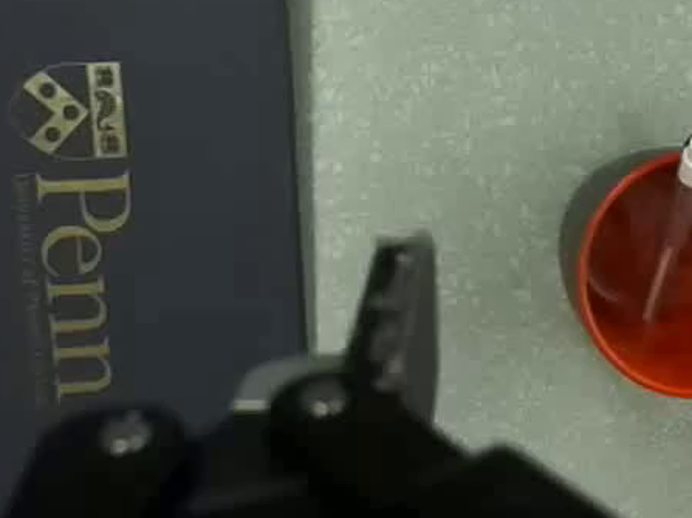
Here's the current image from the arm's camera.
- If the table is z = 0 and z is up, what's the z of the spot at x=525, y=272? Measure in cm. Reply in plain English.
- Its height is 0.0 cm.
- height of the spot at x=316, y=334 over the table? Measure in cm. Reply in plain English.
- It's 0.0 cm up.
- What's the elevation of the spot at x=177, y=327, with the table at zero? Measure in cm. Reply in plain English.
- Its height is 2.0 cm.
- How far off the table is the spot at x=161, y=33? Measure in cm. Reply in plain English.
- It's 3.3 cm up.
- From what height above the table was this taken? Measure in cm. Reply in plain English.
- The camera is at 47.7 cm.
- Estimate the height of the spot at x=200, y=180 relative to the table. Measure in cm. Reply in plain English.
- Its height is 2.5 cm.
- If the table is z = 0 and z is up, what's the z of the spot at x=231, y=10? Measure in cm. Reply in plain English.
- It's 3.3 cm up.
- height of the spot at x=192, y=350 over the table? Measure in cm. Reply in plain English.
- It's 1.9 cm up.
